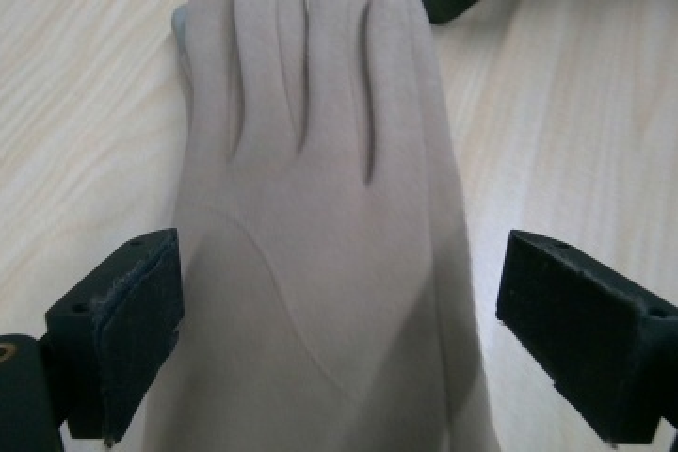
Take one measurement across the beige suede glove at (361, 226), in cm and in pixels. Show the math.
Real size ≈ 9.8 cm
Edge pixels: (177, 226), (464, 226)
Apparent size = 464 − 177 = 287 px
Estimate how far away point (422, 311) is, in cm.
12.2
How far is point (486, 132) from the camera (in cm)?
16.6
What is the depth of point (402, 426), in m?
0.104
